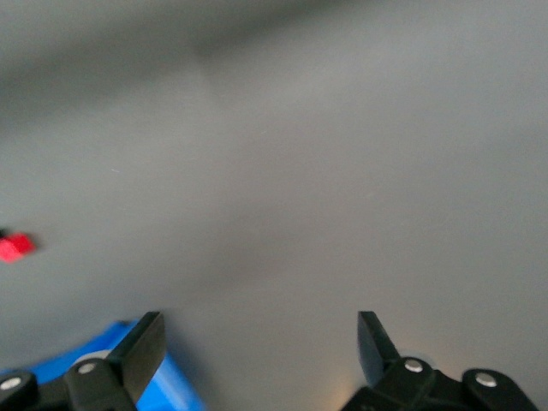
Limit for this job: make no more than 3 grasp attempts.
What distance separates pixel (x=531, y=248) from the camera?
Maybe 0.636 m.
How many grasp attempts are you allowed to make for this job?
I'm allowed up to 3 grasp attempts.
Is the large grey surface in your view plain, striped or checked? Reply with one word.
Plain
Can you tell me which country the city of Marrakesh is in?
Marrakesh is in Morocco.
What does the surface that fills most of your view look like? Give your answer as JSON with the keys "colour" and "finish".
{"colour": "grey", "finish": "smooth"}
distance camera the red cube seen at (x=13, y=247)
Somewhere near 0.579 m.
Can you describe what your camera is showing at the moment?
My two black gripper fingers are at the bottom edge over a smooth grey surface, with a blue object partly behind the left finger and a small red object at the left edge.
